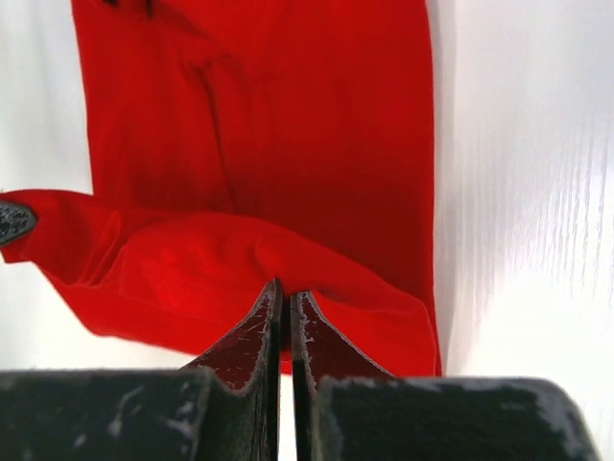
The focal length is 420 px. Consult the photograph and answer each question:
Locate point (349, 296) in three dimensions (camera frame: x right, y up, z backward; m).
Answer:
(0.017, -0.026, -0.162)

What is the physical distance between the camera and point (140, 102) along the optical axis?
0.896 ft

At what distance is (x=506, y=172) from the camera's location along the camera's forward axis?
0.651 ft

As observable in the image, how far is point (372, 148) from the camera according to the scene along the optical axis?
216mm

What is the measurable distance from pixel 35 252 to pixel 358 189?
0.177 metres

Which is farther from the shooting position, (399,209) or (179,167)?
(179,167)

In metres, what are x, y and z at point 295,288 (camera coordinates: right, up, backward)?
(-0.004, -0.021, -0.149)

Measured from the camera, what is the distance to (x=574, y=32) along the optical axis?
0.180 metres

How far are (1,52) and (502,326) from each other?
416mm

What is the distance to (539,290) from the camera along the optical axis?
20.1 cm

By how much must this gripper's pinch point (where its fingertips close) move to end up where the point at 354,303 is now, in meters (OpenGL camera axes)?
(0.026, -0.008, -0.018)

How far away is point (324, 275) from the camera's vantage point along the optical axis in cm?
15.6

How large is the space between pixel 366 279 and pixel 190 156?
0.153m

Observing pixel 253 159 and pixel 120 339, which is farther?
pixel 120 339

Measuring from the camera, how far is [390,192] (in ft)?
0.713

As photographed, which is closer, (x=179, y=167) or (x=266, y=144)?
(x=266, y=144)

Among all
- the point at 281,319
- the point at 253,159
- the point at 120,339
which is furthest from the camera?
the point at 120,339

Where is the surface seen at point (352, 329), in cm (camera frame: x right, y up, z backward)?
(2.0, -4.4, -18.3)

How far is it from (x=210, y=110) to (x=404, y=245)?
0.467ft

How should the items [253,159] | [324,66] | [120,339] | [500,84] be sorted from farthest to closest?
[120,339] → [253,159] → [324,66] → [500,84]

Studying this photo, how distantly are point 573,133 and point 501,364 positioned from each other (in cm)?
11.7

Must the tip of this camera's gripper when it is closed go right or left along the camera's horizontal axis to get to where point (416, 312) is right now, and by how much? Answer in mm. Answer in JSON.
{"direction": "right", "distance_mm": 57}

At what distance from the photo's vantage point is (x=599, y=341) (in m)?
0.194

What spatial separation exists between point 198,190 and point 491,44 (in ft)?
0.600

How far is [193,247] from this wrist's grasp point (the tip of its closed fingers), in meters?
0.053

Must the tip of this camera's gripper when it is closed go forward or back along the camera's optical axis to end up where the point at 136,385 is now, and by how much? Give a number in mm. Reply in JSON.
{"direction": "back", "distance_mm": 115}

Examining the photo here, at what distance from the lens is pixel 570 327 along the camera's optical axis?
19.8 cm
